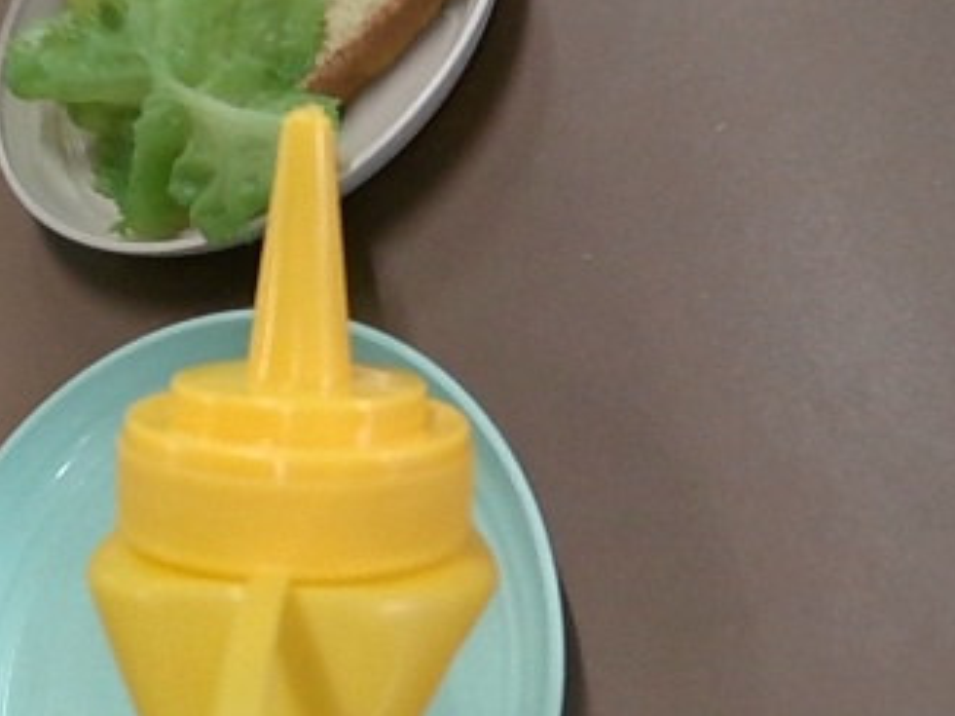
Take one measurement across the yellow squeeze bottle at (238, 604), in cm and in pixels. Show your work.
Real span ≈ 3.9 cm
Edges: (89, 569), (452, 656)
Span in the image = √((452 - 89)² + (656 - 569)²) = 373 px
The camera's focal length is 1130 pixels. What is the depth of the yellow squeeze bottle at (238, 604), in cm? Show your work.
Depth = focal length × real span / span in the image = 1130 × 3.9 / 373 = 11.8 cm
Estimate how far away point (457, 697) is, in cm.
27.4
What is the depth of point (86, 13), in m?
0.40
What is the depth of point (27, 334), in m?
0.39
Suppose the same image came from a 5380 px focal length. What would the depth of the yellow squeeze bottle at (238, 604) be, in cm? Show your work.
Depth = focal length × real span / span in the image = 5380 × 3.9 / 373 = 56.3 cm
